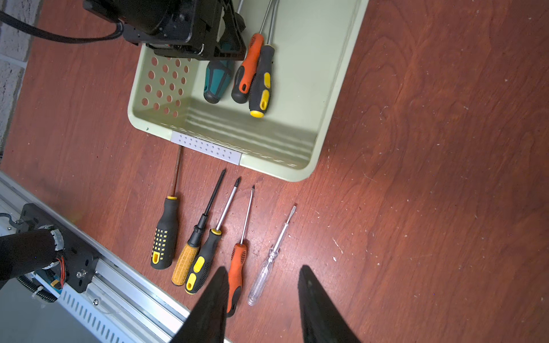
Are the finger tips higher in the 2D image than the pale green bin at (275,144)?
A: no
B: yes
A
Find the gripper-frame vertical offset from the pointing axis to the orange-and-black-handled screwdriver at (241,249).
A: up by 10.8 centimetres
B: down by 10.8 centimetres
B
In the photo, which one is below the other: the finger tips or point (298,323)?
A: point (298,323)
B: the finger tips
A
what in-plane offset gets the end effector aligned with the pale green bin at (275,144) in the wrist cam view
right by 0.7 centimetres and up by 0.4 centimetres
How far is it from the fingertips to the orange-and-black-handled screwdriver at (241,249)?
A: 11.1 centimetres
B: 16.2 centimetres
B
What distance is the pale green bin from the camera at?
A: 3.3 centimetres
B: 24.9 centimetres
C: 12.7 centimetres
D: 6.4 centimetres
B
